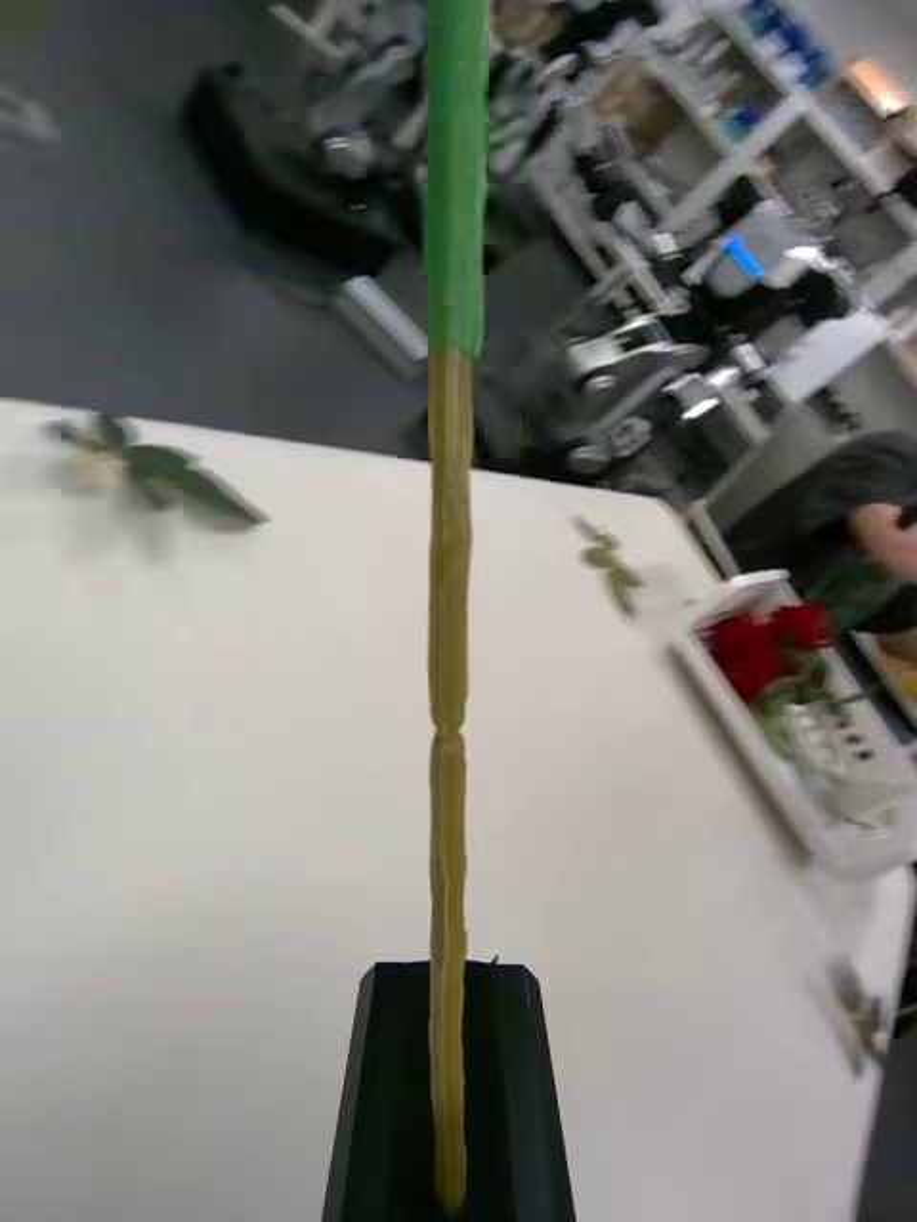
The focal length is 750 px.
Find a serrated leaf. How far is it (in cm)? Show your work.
Position in the image: (201, 489)
Endpoints: (180, 475), (257, 524)
Size in pixels = sqrt((257 - 180)^2 + (524 - 475)^2) = 91 px
Actual size ≈ 6.2 cm
Distance = focal length * actual size / size in pixels = 750 * 6.2 / 91 = 51.1 cm
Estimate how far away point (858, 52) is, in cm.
487.1
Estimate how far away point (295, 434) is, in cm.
208.5
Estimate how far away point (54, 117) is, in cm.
214.4
